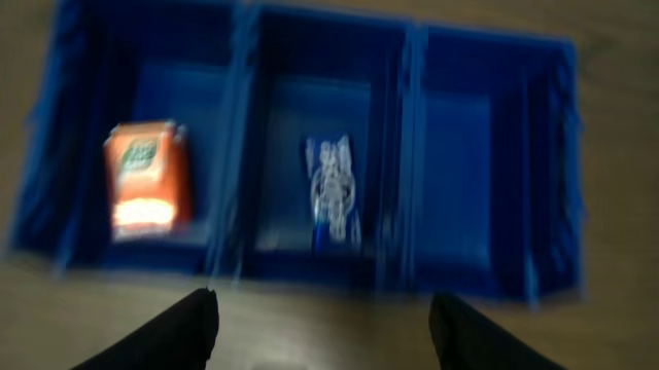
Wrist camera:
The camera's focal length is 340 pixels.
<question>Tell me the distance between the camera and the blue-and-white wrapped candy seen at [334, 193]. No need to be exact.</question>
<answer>about 23 cm</answer>
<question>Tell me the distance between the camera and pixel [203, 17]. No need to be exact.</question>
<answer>about 20 cm</answer>
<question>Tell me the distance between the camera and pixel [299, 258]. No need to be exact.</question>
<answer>about 24 cm</answer>
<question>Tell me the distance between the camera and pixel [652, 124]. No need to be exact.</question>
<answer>about 30 cm</answer>
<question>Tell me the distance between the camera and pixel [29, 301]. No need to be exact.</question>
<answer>about 23 cm</answer>
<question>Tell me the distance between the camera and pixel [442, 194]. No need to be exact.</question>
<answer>about 27 cm</answer>
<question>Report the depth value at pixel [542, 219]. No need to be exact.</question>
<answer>about 21 cm</answer>
